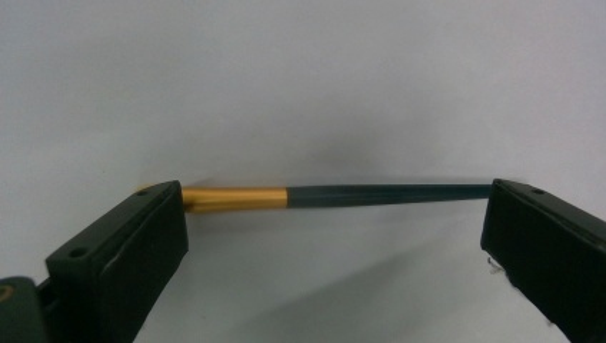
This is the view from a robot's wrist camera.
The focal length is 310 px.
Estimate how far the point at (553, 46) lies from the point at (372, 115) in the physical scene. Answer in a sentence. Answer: The distance separating the point at (372, 115) and the point at (553, 46) is roughly 8.9 cm.
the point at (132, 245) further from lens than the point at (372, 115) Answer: Nope
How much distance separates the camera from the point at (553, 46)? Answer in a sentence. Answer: The distance between the lens and the point at (553, 46) is 13.2 cm.
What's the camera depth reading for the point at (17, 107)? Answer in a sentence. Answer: The point at (17, 107) appears at a camera distance of 9.4 cm.
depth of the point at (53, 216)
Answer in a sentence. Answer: The point at (53, 216) sits 9.9 cm from the camera.
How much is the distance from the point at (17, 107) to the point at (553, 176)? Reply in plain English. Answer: Straight-line distance, the point at (17, 107) to the point at (553, 176): 20.6 cm.
